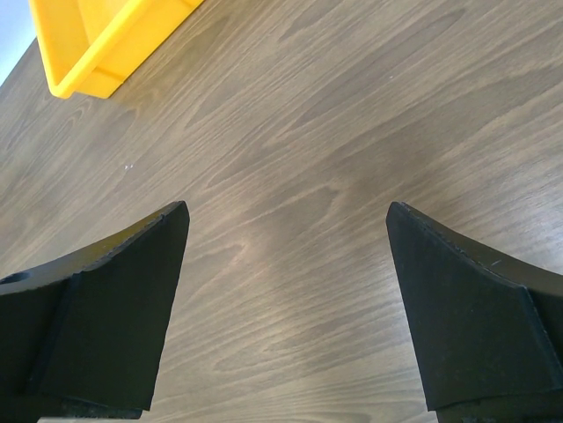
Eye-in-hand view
depth check: the spot at column 87, row 70 vs the spot at column 296, row 300, which is farther the spot at column 87, row 70
What is the distance between the camera and the tray at pixel column 97, row 44, in mm? approximately 365 mm
If I drew a straight line from the tray at pixel column 97, row 44 to the spot at column 296, row 300, how long would it be, in mm? approximately 317 mm
